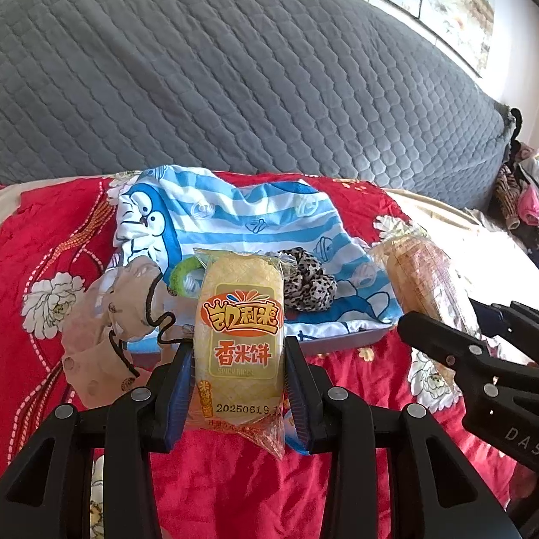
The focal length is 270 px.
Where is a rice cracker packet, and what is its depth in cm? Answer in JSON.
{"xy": [240, 312], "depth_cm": 11.2}
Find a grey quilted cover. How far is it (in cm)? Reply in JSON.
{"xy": [79, 77], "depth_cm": 36.1}
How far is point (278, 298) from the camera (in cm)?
11.8
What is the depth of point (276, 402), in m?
0.099
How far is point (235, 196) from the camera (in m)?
0.366
